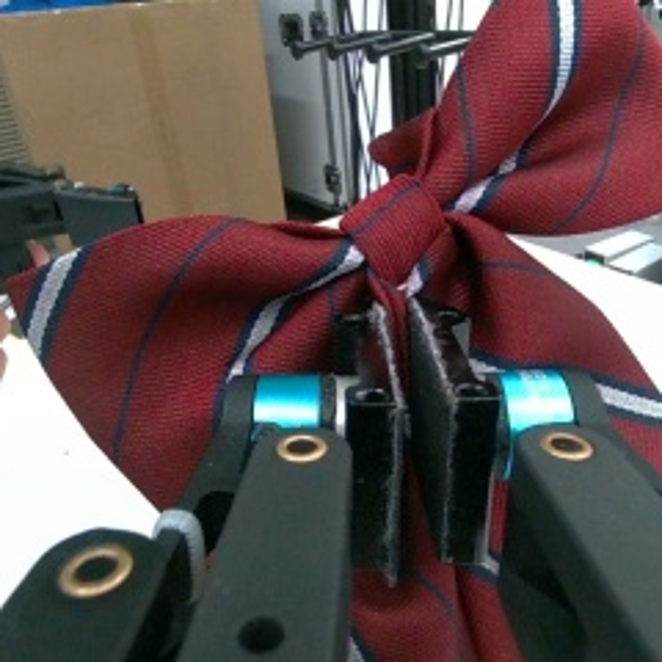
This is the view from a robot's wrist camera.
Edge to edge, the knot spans 1.6 cm.
